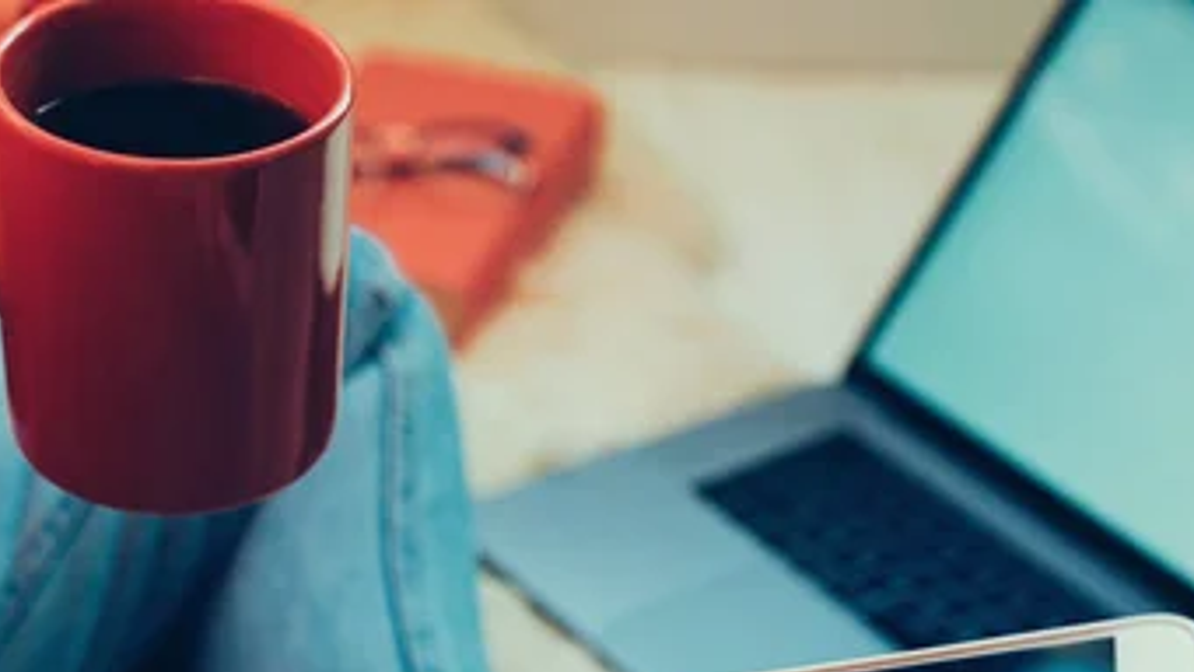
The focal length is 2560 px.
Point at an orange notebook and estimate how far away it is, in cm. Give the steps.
Pixel: (467, 173)
Opposite edges: (460, 341), (470, 68)
Size in the image = √((470 - 460)² + (341 - 68)²) = 273 px
Physical size ≈ 9.4 cm
Distance from the camera = focal length · physical size / size in the image = 2560 · 9.4 / 273 = 88.1 cm
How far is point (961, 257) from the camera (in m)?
0.788
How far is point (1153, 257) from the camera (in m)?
0.737
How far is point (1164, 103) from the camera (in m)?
0.733
